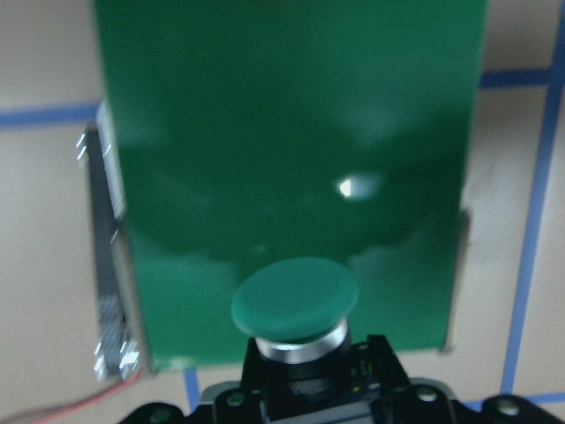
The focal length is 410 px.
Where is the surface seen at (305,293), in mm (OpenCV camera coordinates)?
(6, 25, 126)

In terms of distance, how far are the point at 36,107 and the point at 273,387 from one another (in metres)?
0.209

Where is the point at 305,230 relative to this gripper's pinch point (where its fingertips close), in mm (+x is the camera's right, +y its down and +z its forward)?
(-3, -50, 22)

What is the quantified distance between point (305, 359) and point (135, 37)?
12.9cm

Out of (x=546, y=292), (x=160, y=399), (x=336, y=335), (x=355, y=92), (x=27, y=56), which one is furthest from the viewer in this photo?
(x=160, y=399)

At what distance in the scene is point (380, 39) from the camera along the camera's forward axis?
0.156m

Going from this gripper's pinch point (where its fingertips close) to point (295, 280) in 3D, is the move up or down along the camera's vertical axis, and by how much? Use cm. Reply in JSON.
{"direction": "up", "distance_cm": 3.6}

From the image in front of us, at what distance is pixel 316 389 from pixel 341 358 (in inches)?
0.51

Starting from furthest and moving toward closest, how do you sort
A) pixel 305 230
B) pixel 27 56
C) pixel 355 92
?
pixel 27 56, pixel 305 230, pixel 355 92

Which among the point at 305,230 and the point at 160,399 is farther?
the point at 160,399

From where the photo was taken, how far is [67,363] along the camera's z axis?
29.5cm

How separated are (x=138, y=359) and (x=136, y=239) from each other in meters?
0.069

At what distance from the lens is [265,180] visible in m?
0.174

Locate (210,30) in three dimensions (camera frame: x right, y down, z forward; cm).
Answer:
(-2.8, -6.8, 15.3)

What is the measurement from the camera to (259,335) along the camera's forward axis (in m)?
0.121

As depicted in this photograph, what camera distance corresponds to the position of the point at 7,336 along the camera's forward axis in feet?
0.934

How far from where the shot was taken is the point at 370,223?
18.2 centimetres

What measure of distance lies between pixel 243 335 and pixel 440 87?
14.3cm

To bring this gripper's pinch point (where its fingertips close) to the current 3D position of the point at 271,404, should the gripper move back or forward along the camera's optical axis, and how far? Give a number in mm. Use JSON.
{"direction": "back", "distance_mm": 41}

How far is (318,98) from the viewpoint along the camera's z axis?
16.3cm

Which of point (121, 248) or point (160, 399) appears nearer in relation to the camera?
point (121, 248)

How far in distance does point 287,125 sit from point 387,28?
5.2 centimetres

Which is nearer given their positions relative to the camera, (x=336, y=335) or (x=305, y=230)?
(x=336, y=335)

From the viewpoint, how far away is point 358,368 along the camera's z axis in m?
0.130

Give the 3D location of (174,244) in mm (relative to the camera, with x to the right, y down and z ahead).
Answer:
(-49, 14, 183)

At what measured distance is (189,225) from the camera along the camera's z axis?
0.591 feet

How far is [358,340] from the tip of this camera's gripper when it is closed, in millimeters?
51
